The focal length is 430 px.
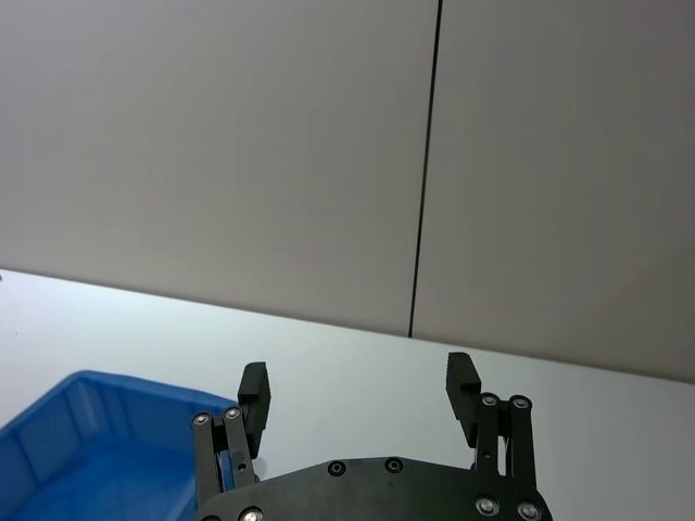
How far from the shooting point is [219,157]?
21.77 inches

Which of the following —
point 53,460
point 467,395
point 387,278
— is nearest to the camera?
point 467,395

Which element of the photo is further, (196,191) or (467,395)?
(196,191)

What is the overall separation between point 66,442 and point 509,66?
0.544 meters

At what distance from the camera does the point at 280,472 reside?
1.249ft

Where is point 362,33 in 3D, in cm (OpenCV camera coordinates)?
(1.7, -24.0, 44.7)

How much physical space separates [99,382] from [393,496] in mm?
368

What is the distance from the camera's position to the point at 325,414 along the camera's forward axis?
0.446 m

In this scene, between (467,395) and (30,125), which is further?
(30,125)

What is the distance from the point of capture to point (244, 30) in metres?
0.480

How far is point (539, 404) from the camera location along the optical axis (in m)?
0.455

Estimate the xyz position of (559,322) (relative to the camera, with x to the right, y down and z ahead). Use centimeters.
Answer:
(25.6, 7.4, 50.9)

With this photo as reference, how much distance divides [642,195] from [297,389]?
415 mm

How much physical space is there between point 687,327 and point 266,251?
20.00 inches

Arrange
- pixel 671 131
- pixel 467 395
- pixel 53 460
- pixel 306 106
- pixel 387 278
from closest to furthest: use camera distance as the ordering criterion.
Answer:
1. pixel 467 395
2. pixel 53 460
3. pixel 671 131
4. pixel 306 106
5. pixel 387 278

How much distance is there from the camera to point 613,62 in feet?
1.282

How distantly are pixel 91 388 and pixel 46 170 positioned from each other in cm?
41.8

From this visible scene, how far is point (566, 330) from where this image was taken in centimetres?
51.0

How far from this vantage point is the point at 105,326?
22.93 inches

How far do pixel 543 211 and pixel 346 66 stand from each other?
266mm

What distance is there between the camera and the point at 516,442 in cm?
13.8

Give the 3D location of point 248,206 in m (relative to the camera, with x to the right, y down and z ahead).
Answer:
(-0.130, -0.072, 0.571)
